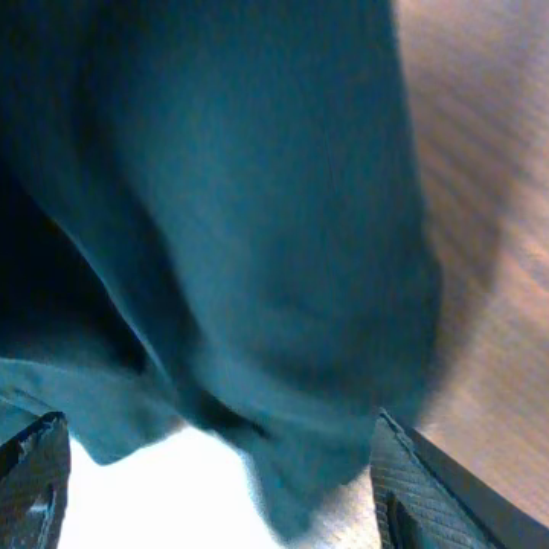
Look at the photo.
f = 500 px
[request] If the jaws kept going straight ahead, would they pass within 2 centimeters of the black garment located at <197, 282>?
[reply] nope
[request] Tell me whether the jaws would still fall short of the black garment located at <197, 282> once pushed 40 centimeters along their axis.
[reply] nope
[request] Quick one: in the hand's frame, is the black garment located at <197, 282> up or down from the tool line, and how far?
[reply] 4.3 centimeters down
